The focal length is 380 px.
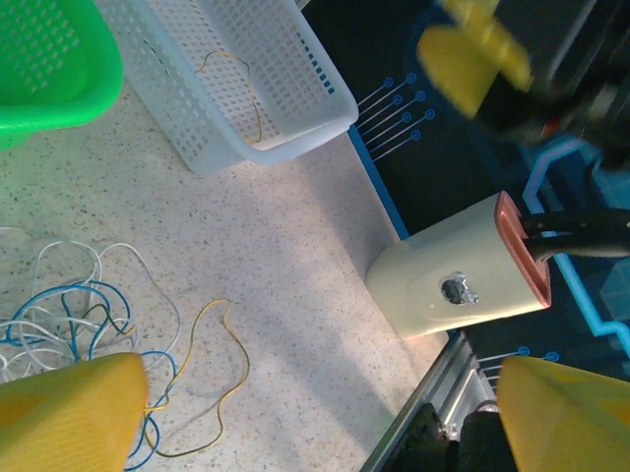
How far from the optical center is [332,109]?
1.673 feet

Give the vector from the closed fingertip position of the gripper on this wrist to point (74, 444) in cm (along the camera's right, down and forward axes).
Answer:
(-4.5, 0.4, -2.4)

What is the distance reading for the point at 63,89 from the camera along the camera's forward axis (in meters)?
0.278

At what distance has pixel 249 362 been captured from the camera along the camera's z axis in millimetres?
364

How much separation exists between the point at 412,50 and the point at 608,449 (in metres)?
0.714

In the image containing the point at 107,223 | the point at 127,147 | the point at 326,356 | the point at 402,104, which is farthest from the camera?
the point at 402,104

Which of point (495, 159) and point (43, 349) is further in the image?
point (495, 159)

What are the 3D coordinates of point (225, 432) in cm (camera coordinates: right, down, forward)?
(-7.5, 16.6, 32.2)

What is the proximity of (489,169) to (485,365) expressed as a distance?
1.175 feet

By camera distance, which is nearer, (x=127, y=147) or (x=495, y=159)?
(x=127, y=147)

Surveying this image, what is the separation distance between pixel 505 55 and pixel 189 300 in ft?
0.984

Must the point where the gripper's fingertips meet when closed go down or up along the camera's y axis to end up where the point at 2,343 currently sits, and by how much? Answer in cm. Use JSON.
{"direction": "down", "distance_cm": 3.5}

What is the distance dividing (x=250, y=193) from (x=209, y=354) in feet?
0.645

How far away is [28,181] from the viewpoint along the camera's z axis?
11.33 inches

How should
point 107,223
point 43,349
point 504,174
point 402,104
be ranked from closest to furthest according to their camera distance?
1. point 43,349
2. point 107,223
3. point 504,174
4. point 402,104

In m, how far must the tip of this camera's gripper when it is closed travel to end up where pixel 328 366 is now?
0.362

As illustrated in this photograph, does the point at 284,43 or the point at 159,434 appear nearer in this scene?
the point at 159,434

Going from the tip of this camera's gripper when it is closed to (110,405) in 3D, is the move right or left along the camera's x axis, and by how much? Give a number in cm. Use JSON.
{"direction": "left", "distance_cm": 4.4}

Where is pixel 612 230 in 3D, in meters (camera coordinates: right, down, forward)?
(0.352, -0.006, 0.448)

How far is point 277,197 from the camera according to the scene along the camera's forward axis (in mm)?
488

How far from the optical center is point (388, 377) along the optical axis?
1.659ft

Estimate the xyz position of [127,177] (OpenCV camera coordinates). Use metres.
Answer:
(-0.172, -0.053, 0.349)

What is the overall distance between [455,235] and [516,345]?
327 millimetres

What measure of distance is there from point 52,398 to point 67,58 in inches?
11.49

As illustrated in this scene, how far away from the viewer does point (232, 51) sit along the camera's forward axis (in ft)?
1.726

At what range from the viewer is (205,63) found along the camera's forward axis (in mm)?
477

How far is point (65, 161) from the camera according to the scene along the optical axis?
0.314 meters
